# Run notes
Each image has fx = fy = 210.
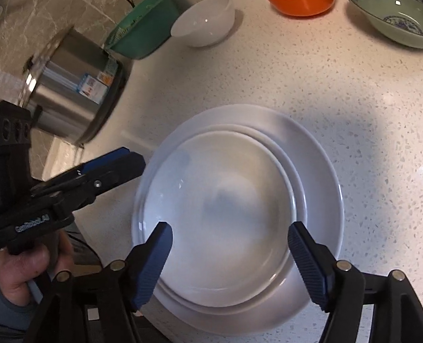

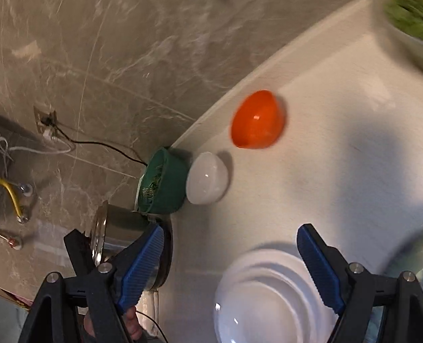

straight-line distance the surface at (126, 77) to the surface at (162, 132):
19.5 cm.
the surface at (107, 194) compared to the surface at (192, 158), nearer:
The surface at (192, 158).
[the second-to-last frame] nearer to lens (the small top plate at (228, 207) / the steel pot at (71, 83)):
The small top plate.
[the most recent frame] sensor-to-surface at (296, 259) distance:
22.0 cm.
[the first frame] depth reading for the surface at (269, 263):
14.7 cm.
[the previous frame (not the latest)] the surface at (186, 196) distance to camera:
20.7 cm.
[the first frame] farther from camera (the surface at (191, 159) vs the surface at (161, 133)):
The surface at (161, 133).
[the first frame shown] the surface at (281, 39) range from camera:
21.4 cm.
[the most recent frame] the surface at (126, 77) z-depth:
37.5 cm.
